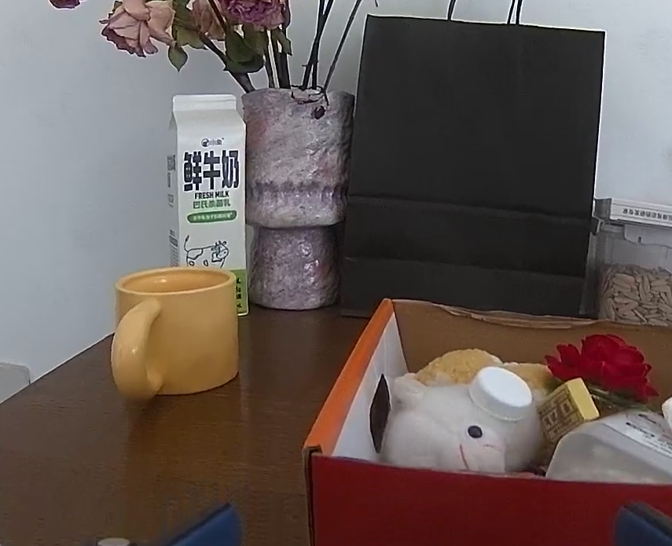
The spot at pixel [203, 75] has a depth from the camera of 29.1 inches.
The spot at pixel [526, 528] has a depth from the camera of 6.8 inches.
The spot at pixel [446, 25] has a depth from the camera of 22.6 inches.
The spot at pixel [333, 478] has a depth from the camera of 7.2 inches.
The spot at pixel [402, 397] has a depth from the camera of 10.5 inches.
